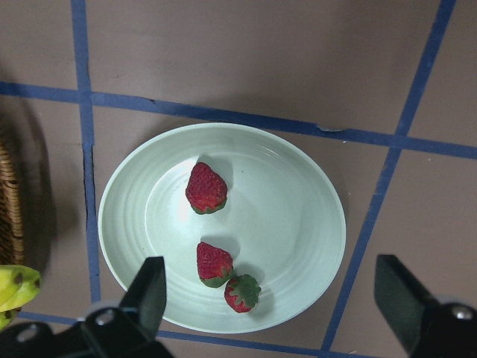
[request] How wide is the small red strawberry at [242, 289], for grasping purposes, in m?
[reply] 0.031 metres
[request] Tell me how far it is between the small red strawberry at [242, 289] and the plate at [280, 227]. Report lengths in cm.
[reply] 6.3 centimetres
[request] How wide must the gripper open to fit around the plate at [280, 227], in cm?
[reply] 19.2 centimetres
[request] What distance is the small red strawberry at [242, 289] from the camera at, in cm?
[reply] 29.9 centimetres
